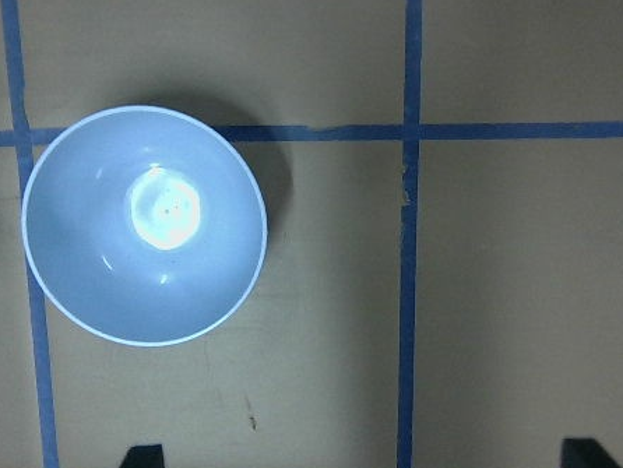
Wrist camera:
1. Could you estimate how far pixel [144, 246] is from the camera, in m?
0.41 meters
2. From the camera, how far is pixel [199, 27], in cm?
39 centimeters
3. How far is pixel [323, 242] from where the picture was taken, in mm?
415 millimeters
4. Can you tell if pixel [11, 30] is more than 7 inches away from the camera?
yes
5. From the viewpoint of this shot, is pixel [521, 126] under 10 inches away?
no
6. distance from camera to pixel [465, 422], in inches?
17 inches
